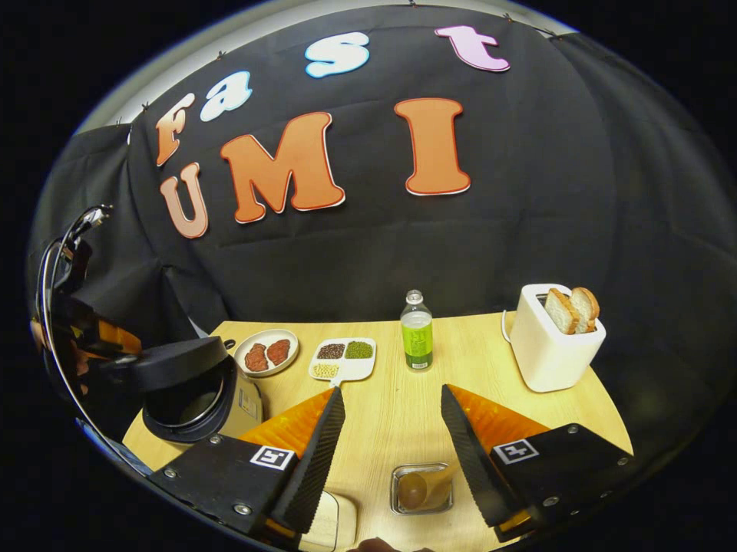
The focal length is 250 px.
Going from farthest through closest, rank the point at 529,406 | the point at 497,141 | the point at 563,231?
1. the point at 563,231
2. the point at 497,141
3. the point at 529,406

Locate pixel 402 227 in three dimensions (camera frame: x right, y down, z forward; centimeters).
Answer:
(8.4, -13.8, 59.6)

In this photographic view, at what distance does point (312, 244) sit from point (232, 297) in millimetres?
426

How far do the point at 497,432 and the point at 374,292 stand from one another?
2.043ft

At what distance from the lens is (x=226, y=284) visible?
31.09 inches

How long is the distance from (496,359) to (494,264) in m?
0.284

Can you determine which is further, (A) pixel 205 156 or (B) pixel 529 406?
(A) pixel 205 156

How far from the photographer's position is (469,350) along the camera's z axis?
0.509 meters

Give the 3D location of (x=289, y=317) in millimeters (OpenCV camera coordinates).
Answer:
(-272, 161, 804)

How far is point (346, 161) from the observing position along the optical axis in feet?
1.760

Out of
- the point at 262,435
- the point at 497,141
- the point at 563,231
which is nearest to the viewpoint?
the point at 262,435

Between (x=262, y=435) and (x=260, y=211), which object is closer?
(x=262, y=435)

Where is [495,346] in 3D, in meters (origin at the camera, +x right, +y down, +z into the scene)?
(0.295, 0.188, 0.497)

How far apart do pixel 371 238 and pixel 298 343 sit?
36.8cm

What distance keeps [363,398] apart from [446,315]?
1.249 feet

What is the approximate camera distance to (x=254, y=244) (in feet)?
2.264

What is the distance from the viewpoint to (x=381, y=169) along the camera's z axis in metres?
0.535

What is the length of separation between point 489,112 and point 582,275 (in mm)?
593

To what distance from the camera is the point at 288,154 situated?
543mm

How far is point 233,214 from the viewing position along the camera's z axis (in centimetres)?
65.0

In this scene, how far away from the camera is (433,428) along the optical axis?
0.335 meters

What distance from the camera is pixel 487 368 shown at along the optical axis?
44.1cm
